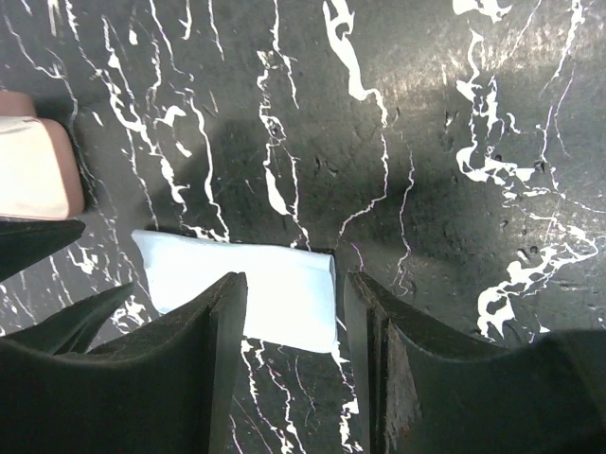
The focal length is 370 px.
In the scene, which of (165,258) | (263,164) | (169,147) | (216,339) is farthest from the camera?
(165,258)

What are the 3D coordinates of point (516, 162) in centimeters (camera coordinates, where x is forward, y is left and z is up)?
(15.7, -9.0, 2.9)

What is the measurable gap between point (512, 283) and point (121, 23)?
0.822 ft

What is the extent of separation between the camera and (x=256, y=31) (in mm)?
183

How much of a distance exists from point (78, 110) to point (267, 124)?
14.1 centimetres

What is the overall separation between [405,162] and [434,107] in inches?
1.05

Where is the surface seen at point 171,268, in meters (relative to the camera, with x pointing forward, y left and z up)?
(0.251, 0.089, -0.025)

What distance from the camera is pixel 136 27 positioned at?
0.208 m

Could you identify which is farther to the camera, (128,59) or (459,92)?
(128,59)

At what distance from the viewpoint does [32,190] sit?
0.946 ft

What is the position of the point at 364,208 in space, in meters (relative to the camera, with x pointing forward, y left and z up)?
(0.189, -0.031, 0.011)

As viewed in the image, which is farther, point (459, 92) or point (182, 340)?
point (459, 92)

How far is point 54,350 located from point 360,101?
0.181 meters

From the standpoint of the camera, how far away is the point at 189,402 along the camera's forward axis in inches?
3.33

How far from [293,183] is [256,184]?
0.075ft

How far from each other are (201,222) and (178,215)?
18 millimetres

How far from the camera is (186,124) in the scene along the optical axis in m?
0.215

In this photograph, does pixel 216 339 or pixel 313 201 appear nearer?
pixel 216 339

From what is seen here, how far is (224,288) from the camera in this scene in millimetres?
125

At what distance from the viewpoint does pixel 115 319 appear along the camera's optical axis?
0.299 metres

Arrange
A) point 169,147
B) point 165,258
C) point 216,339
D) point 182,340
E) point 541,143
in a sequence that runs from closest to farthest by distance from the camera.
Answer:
1. point 182,340
2. point 216,339
3. point 541,143
4. point 169,147
5. point 165,258

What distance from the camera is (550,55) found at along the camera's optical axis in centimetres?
14.2

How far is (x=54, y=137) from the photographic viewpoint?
0.243 meters
